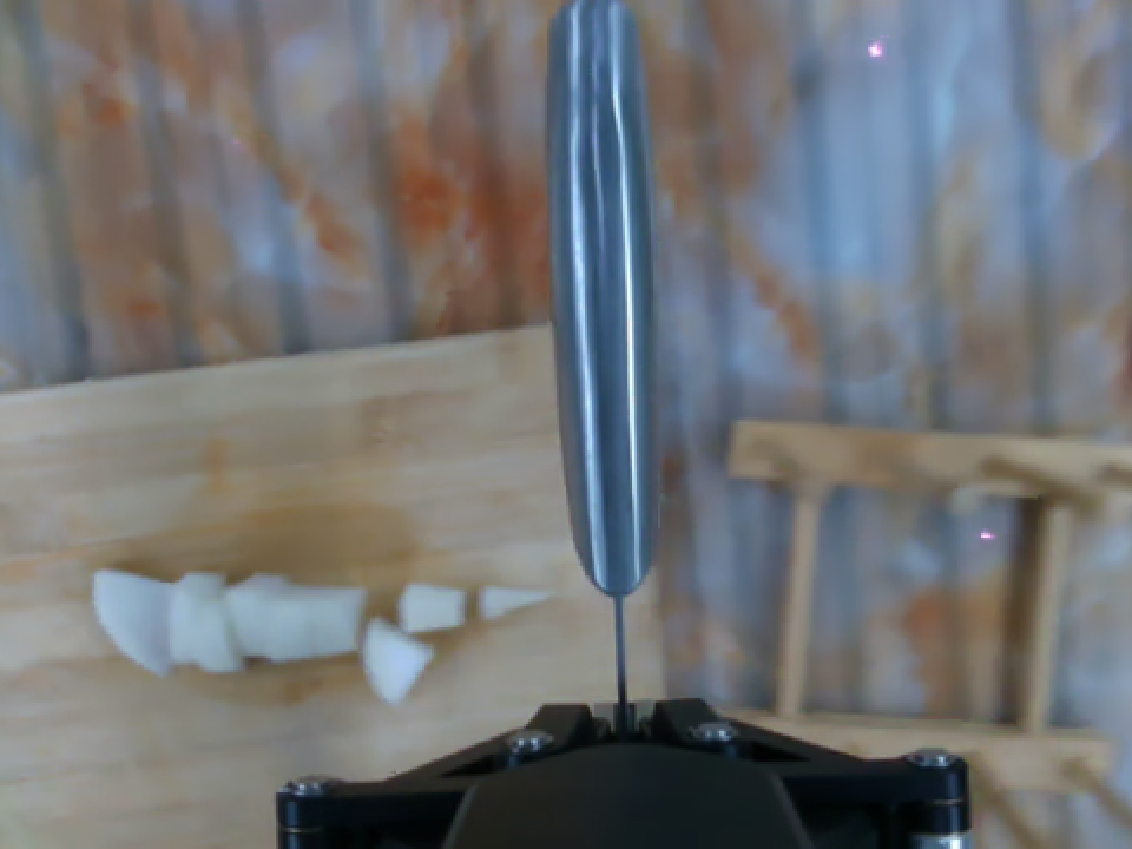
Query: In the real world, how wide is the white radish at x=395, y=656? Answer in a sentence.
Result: The white radish at x=395, y=656 has a width of 2.2 centimeters.
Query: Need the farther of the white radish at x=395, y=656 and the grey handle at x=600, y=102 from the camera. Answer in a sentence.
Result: Of the white radish at x=395, y=656 and the grey handle at x=600, y=102, the more remote from the camera is the white radish.
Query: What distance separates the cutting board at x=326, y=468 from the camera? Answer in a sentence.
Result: The depth at the cutting board at x=326, y=468 is 39.2 centimeters.
